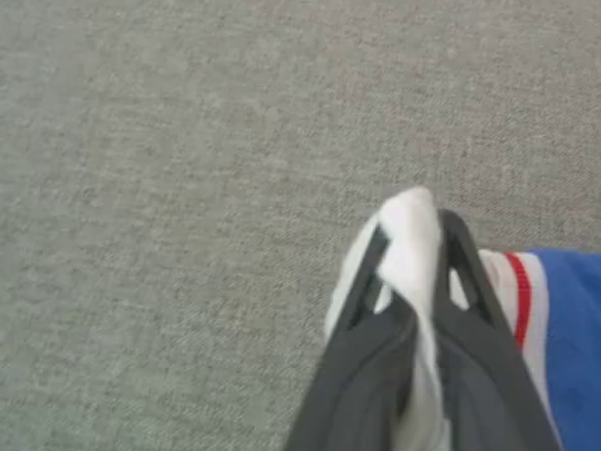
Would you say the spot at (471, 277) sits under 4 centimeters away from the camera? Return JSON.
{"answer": false}
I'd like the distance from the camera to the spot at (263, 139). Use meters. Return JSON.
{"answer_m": 0.198}
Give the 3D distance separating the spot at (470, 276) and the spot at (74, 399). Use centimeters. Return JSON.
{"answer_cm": 11.3}
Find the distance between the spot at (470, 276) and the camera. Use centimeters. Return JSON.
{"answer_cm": 8.6}
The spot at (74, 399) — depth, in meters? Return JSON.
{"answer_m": 0.166}
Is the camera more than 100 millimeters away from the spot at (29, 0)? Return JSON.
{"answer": true}
